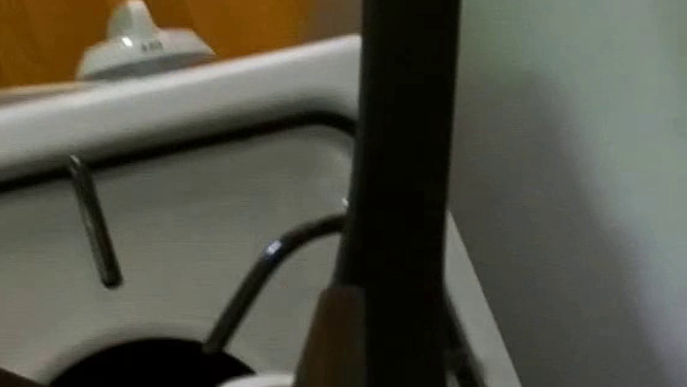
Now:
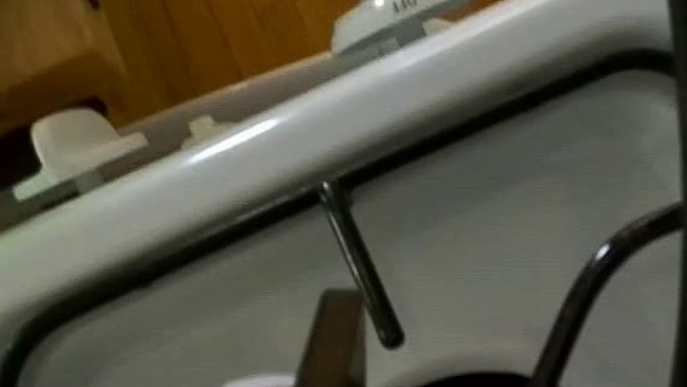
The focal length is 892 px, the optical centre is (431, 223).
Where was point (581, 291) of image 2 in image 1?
[257, 273]
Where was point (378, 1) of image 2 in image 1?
[126, 41]
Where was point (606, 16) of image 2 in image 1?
[305, 85]
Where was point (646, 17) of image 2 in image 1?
[341, 91]
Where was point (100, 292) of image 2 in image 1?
out of view
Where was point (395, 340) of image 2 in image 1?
[113, 282]
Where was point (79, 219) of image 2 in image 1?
out of view
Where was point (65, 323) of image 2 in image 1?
out of view
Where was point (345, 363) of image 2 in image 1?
on the gripper
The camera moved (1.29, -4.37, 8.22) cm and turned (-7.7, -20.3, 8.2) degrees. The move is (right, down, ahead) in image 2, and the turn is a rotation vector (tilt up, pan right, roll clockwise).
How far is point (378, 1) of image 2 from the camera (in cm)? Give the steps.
In image 1: (126, 41)
Lens distortion: small
Without the rotation = (126, 41) rotated by (7.7, 20.3, -8.2) degrees = (418, -51)
Parallax in y = -51 - 1 = -52 px
Pixels from centre = -51 - 223 = -274 px
Depth = (focal length * move down - pixels from centre * move ahead) / parallax = (892 * (-4.37) - (-274) * 8.22) / (-52) = (-3898.04 - (-2252.28)) / (-52) = -1645.76 / (-52) = 31.6 cm
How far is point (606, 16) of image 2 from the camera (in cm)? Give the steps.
In image 1: (305, 85)
Lens distortion: small
Without the rotation = (305, 85) rotated by (7.7, 20.3, -8.2) degrees = (597, -47)
Parallax in y = -47 - 16 = -63 px
Pixels from centre = -47 - 223 = -270 px
Depth = (focal length * move down - pixels from centre * move ahead) / parallax = (892 * (-4.37) - (-270) * 8.22) / (-63) = (-3898.04 - (-2219.4)) / (-63) = -1678.64 / (-63) = 26.6 cm
